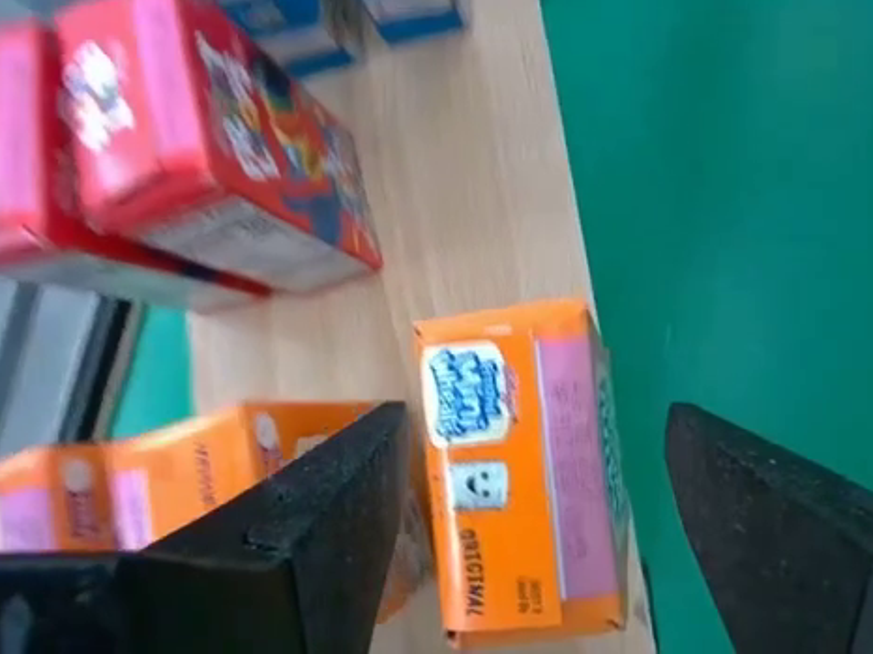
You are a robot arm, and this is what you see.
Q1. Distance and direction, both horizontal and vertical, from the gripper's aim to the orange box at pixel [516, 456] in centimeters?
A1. 0.3 left and 1.7 down

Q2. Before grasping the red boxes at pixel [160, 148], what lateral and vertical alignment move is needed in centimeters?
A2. 9.9 left and 4.4 up

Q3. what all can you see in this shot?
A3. Several small orange, red and blue boxes on a light wooden surface, a green area beside it, and the black gripper fingers.

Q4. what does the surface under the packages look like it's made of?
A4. It looks like light-colored wood or a wood-effect board.

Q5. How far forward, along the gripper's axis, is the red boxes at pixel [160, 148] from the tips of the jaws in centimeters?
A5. 7.4

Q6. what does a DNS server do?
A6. It translates domain names into IP addresses.

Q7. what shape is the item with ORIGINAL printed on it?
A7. It's a rectangular box with flat sides.

